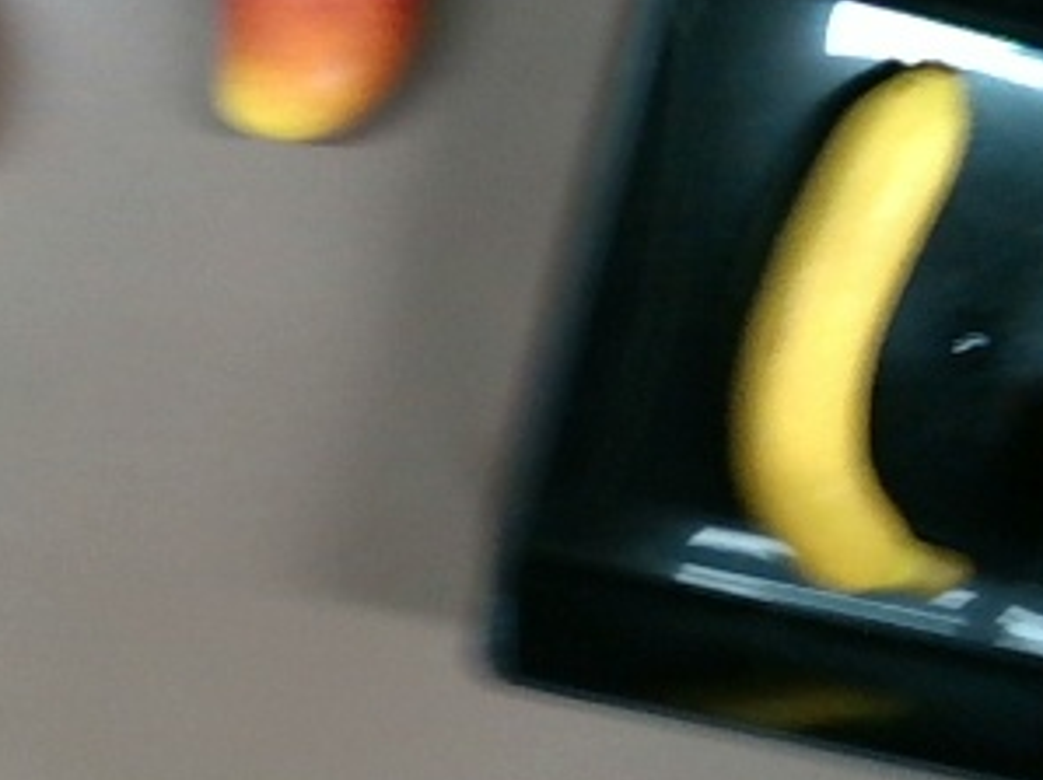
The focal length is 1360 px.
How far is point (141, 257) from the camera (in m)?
0.485
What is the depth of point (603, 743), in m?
0.536
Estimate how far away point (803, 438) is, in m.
0.454
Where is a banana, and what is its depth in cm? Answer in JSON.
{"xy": [845, 250], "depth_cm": 43.5}
